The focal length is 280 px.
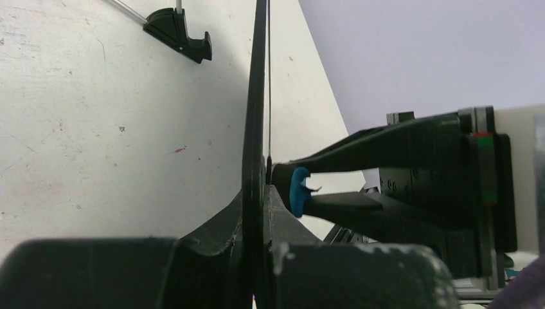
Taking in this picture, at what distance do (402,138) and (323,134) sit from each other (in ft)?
1.454

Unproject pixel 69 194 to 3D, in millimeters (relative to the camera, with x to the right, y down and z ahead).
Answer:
(-133, 24, 181)

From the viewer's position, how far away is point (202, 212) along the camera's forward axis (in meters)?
0.266

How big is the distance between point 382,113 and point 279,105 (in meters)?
0.357

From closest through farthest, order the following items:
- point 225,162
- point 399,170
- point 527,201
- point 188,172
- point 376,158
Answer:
point 527,201, point 376,158, point 399,170, point 188,172, point 225,162

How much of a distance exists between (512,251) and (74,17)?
0.313 m

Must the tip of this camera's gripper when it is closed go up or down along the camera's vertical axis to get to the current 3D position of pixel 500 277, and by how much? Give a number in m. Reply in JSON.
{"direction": "down", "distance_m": 0.035}

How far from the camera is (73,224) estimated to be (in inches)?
7.02

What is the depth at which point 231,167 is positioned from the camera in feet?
1.041

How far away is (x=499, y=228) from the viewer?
11.5 centimetres

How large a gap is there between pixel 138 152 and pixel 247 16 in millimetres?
322

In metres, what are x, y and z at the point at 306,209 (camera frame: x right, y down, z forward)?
(0.023, 0.034, 0.181)

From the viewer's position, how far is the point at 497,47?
1.809 ft

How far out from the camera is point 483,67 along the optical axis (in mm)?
570

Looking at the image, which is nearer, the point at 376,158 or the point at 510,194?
the point at 510,194

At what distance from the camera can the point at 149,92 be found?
10.04 inches

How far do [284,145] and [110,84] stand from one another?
0.839 feet

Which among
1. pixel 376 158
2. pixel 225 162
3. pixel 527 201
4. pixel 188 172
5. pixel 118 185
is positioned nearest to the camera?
pixel 527 201

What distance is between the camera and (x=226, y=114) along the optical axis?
0.337 meters

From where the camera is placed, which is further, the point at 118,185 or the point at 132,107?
the point at 132,107

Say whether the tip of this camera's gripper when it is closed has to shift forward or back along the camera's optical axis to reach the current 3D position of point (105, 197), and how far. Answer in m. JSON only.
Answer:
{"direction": "forward", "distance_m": 0.049}

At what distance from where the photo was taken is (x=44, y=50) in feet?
0.634

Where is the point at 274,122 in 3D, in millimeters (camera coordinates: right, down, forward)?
(6, -53, 423)

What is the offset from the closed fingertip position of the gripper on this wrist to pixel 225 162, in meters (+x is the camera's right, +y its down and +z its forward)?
(-0.046, -0.012, 0.161)

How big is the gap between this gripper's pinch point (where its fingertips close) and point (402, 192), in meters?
0.086

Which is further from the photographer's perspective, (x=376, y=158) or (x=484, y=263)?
(x=376, y=158)

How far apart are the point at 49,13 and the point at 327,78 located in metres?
0.628
